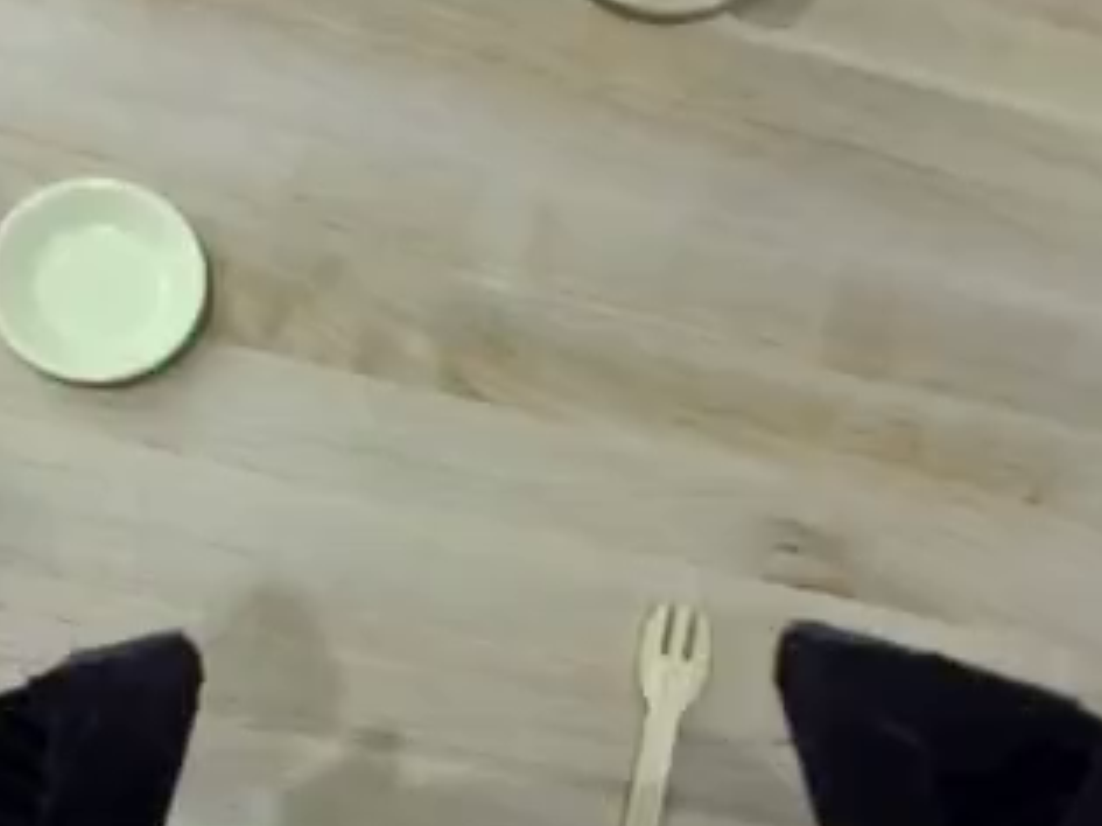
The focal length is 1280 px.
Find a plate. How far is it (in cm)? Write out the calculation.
Location: (92, 274)
Edges: (96, 180), (96, 383)
Size in pixels = 383 − 180 = 203 px
True size ≈ 7.8 cm
Depth = focal length × true size / size in pixels = 1280 × 7.8 / 203 = 49.2 cm
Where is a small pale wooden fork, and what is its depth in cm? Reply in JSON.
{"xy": [676, 635], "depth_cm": 47.8}
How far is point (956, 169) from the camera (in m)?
0.536
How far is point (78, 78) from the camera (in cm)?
49.5
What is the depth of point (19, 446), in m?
0.464
